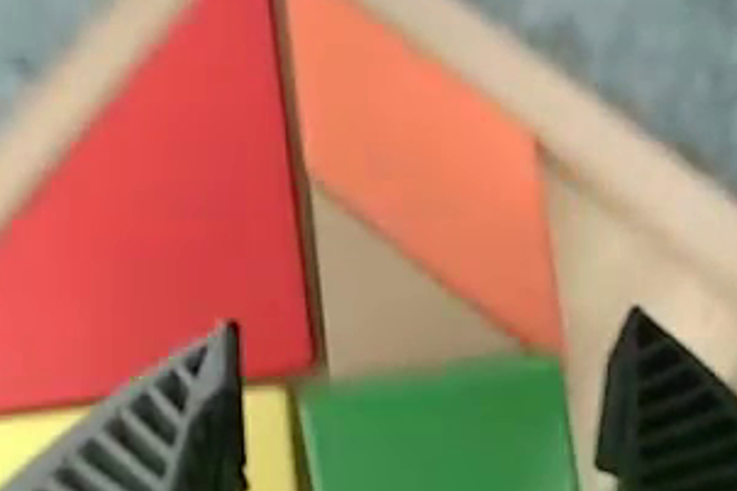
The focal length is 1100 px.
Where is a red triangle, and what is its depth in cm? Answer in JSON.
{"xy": [159, 233], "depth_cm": 16.6}
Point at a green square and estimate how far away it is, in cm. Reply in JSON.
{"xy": [442, 470], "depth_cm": 15.1}
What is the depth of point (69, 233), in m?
0.167
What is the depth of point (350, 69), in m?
0.167
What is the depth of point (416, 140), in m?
0.165
